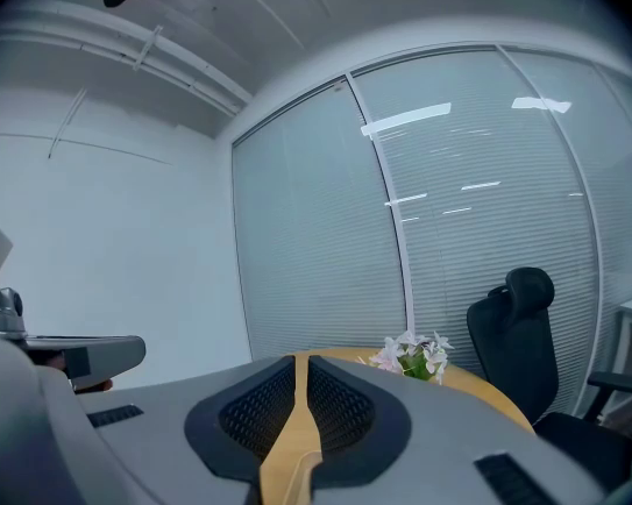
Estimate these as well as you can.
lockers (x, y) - no lockers in view
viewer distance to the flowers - 0.345 m
